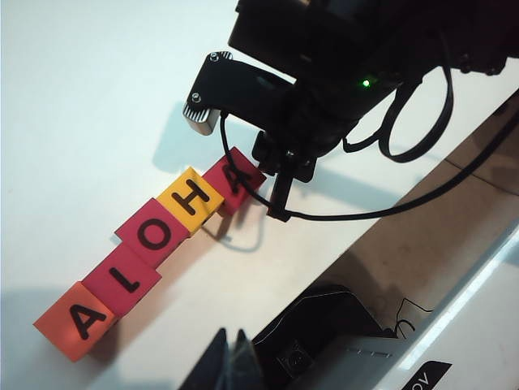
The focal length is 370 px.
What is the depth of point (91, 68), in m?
0.45
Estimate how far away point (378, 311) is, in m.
1.26
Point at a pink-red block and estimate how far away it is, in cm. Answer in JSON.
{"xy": [119, 282], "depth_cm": 35.4}
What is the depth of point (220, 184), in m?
0.39
